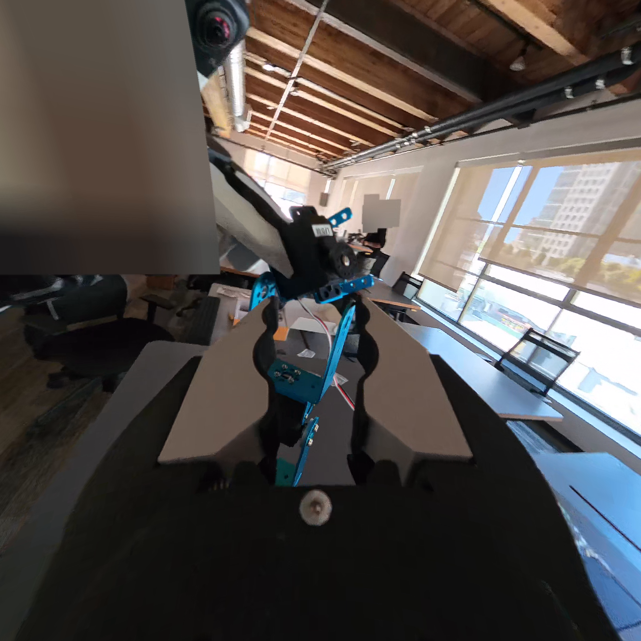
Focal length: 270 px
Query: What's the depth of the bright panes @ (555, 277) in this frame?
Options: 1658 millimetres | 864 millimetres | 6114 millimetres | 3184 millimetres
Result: 3184 millimetres
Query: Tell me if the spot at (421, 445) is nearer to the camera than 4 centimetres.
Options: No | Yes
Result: No
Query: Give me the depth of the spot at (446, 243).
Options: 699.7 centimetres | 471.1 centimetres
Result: 471.1 centimetres
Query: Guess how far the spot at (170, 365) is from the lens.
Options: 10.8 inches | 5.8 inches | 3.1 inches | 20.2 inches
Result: 20.2 inches
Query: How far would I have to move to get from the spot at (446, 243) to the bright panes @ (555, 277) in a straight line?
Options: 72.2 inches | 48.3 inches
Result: 72.2 inches
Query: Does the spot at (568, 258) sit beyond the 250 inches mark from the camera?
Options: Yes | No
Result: No
